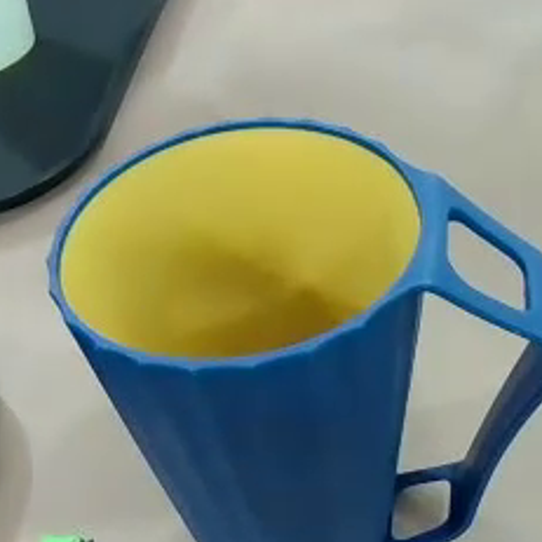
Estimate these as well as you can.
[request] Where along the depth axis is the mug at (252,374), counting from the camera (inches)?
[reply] 5.8 in.
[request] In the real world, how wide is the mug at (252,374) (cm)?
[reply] 9.0 cm.
